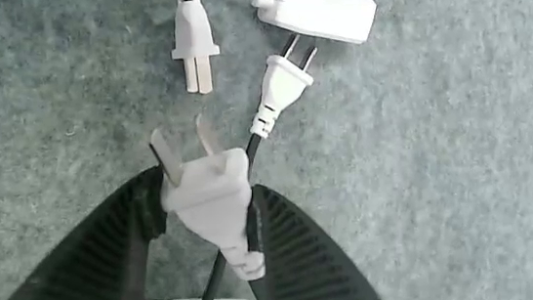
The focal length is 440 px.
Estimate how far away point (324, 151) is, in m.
0.230
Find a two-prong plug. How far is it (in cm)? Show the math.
Pixel: (286, 80)
Endpoints: (264, 74), (296, 100)
Size in the image = sqrt((296 - 264)^2 + (100 - 74)^2) = 41 px
Real size ≈ 1.9 cm
Distance from the camera = focal length * real size / size in the image = 440 * 1.9 / 41 = 20.4 cm
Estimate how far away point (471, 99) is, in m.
0.284
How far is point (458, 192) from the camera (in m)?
0.288
